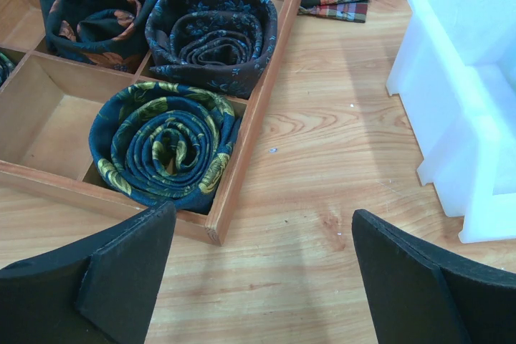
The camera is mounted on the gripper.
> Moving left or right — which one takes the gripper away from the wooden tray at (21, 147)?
right
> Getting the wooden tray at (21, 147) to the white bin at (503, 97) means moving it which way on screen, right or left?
right
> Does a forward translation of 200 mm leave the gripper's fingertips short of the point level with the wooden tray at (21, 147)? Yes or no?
no
